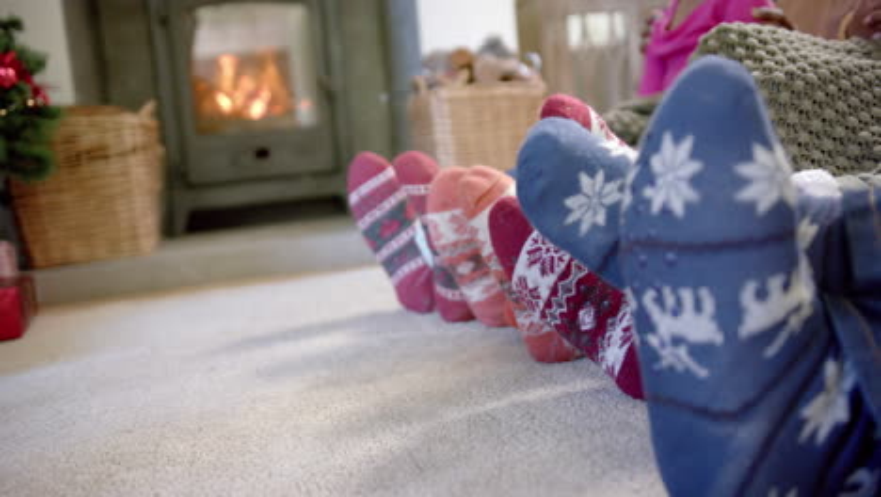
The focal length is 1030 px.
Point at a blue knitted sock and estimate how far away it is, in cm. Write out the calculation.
Pixel: (575, 191)
Opposite edges: (548, 119), (616, 287)
Size in the image = √((616 − 548)² + (287 − 119)²) = 181 px
True size ≈ 14.9 cm
Distance from the camera = focal length × true size / size in the image = 1030 × 14.9 / 181 = 84.8 cm
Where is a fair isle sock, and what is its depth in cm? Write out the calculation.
Pixel: (567, 298)
Opposite edges: (494, 209), (640, 398)
Size in the image = √((640 − 494)² + (398 − 209)²) = 239 px
True size ≈ 22.3 cm
Distance from the camera = focal length × true size / size in the image = 1030 × 22.3 / 239 = 96.1 cm
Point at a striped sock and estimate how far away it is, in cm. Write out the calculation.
Pixel: (416, 198)
Opposite edges: (409, 151), (456, 320)
Size in the image = √((456 − 409)² + (320 − 151)²) = 175 px
True size ≈ 22.4 cm
Distance from the camera = focal length × true size / size in the image = 1030 × 22.4 / 175 = 131.8 cm
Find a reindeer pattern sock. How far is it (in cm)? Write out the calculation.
Pixel: (390, 228)
Opposite edges: (360, 153), (424, 311)
Size in the image = √((424 − 360)² + (311 − 153)²) = 170 px
True size ≈ 22.5 cm
Distance from the camera = focal length × true size / size in the image = 1030 × 22.5 / 170 = 136.3 cm
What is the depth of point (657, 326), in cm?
76.9
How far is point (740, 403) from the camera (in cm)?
74.6
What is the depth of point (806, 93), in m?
0.936
